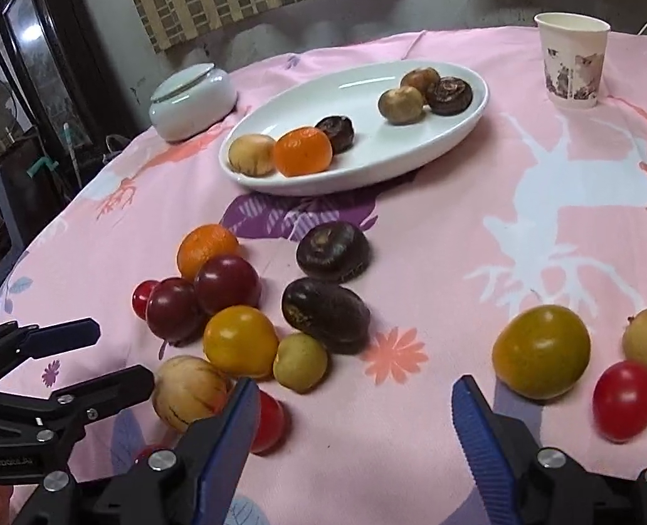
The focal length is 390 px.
Input: Estimate how far the spot at [506, 495] lies from the spot at [395, 437] in the physical scene.
A: 9 cm
B: 36 cm
C: 18 cm
D: 5 cm
Output: A
Input: Which is nearer to the camera, would you say: the spot at [603, 223] or the spot at [99, 277]?
A: the spot at [99, 277]
B: the spot at [603, 223]
Output: B
Input: The spot at [506, 495] closer than 3 cm to the lens?
A: No
B: Yes
Output: A
Input: Please give distance of the spot at [603, 223] from the spot at [99, 277].
A: 27 cm
B: 63 cm
C: 41 cm
Output: C
